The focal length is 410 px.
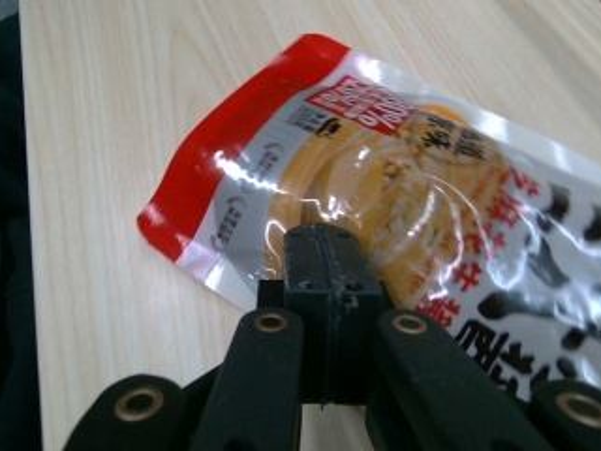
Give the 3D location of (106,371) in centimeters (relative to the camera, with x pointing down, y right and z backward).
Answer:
(4.2, -5.6, -11.3)

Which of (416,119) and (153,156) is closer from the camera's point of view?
(416,119)

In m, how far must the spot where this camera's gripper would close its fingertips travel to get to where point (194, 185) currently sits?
0.040

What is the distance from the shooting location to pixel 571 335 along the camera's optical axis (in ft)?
0.285

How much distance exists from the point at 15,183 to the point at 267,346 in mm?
199

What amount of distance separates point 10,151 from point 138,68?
0.322 ft

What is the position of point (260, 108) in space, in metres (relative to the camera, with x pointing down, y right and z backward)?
(-0.038, -0.013, -0.131)

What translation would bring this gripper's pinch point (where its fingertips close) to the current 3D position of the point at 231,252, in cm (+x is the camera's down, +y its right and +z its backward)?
(0.1, -2.2, -0.3)

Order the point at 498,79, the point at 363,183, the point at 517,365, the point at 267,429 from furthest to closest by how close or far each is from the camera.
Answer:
the point at 498,79 → the point at 363,183 → the point at 517,365 → the point at 267,429

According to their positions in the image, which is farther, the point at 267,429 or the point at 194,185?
the point at 194,185

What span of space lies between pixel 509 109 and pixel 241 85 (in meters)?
0.093

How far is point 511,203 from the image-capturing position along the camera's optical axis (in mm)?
106

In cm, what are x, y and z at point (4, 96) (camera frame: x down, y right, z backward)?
(-7.1, -16.2, -21.3)

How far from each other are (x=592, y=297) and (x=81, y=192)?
0.503 feet

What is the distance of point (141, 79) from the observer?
15.9 centimetres

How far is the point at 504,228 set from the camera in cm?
10.4

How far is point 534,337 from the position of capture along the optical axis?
84 millimetres

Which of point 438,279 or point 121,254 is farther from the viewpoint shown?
point 121,254

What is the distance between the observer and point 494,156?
0.368 feet

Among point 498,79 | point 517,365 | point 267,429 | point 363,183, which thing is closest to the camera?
point 267,429

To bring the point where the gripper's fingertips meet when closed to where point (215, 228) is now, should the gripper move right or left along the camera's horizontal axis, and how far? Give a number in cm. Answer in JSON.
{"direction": "left", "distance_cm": 2.7}

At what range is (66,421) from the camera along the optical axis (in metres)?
0.108

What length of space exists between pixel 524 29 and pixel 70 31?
0.186 meters

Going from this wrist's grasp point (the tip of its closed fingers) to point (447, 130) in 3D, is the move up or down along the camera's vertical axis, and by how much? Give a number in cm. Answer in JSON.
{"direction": "up", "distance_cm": 3.3}

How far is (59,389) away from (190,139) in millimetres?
83

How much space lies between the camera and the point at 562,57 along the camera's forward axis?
0.142 meters

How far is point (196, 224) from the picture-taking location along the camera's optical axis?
12.0 centimetres
